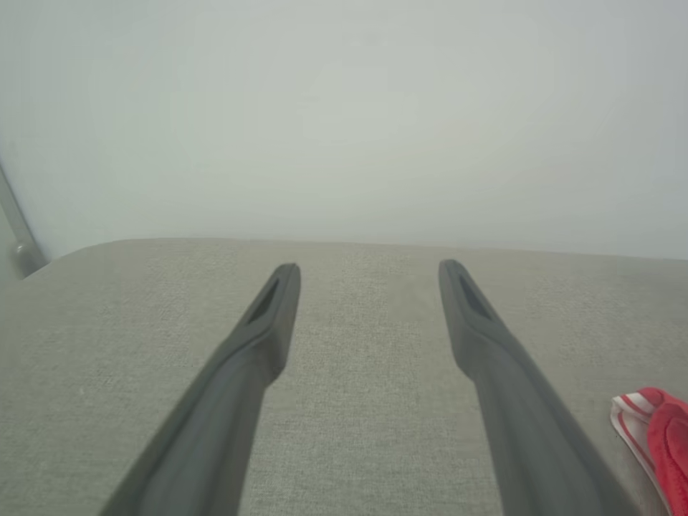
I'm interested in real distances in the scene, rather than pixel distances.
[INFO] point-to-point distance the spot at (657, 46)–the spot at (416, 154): 40.7 centimetres.
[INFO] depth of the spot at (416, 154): 57.9 centimetres.
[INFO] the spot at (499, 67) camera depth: 50.1 centimetres.
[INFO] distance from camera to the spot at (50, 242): 75.2 centimetres.
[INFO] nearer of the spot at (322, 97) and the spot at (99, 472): The spot at (99, 472).
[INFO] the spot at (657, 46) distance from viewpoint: 45.9 centimetres.
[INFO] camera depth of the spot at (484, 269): 40.4 centimetres.
